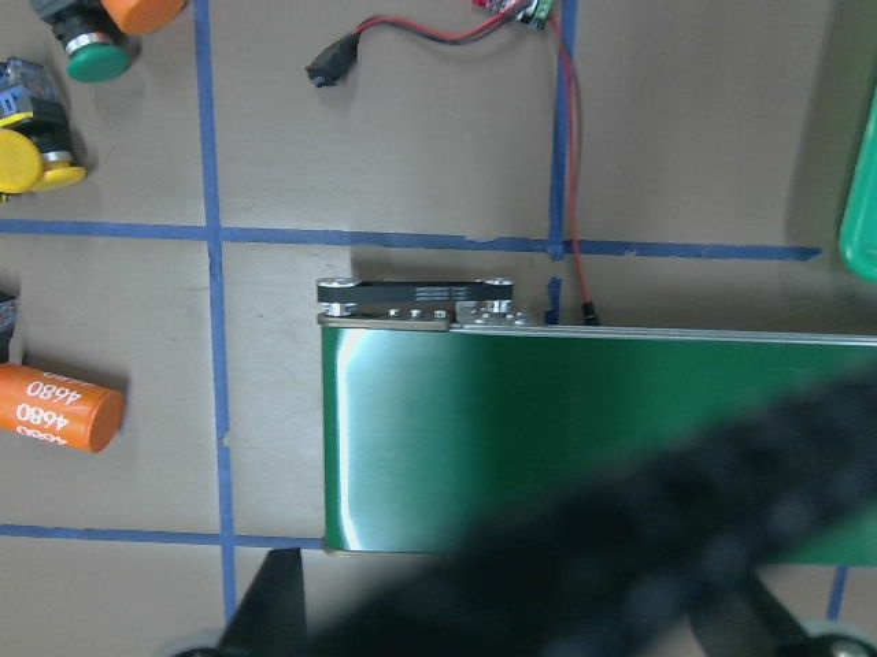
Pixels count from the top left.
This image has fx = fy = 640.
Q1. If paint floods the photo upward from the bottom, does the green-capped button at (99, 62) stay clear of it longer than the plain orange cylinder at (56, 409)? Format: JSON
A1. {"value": "yes"}

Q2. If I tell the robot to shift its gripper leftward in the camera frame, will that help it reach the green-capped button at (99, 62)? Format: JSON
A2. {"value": "yes"}

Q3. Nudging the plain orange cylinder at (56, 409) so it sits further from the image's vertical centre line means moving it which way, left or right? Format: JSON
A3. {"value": "left"}

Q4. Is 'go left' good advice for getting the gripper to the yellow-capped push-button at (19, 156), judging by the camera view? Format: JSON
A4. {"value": "yes"}

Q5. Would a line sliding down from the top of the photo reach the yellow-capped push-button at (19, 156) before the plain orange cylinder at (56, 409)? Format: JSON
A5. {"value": "yes"}

